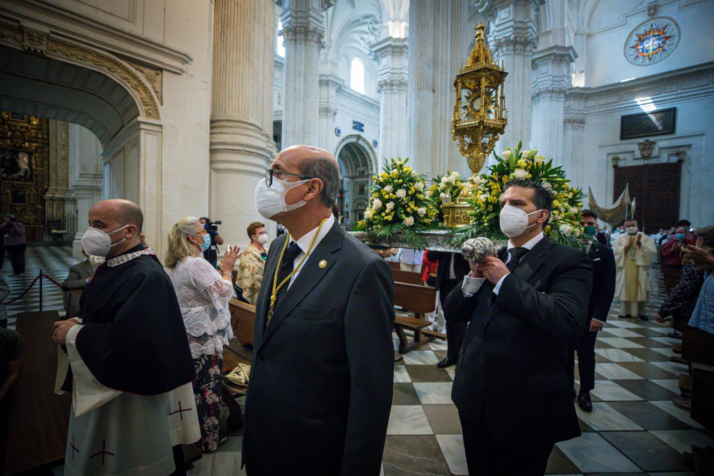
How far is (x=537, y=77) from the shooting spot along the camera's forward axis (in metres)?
19.7

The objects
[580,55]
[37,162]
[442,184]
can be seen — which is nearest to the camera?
[442,184]

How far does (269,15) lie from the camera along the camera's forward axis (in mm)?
7400

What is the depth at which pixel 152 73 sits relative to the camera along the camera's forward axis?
17.3 ft

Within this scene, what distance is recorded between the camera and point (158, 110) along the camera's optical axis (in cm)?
536

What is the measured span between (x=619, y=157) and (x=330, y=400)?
26.7 metres

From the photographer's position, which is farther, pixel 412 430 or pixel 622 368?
pixel 622 368

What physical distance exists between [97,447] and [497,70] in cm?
511

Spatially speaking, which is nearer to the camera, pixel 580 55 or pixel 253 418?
pixel 253 418

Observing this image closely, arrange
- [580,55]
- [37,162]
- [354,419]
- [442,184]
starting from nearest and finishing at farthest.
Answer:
[354,419]
[442,184]
[37,162]
[580,55]

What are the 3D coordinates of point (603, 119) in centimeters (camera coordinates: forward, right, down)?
(2262, 1546, -742)

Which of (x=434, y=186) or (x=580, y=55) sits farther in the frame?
(x=580, y=55)

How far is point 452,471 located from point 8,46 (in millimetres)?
6195

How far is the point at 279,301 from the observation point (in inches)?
57.7

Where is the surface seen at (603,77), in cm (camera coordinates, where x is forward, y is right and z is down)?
(2298, 1568, -1020)

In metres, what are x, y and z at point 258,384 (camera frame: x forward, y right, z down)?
(1.46, -0.40, 0.59)

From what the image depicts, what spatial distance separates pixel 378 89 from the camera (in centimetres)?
2344

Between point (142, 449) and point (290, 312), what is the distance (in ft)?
4.31

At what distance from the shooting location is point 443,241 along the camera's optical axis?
391 cm

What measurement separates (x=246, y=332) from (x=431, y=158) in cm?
748

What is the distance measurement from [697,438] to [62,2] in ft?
26.7

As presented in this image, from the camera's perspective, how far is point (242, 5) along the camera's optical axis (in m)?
6.49

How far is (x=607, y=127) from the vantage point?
22.5 metres
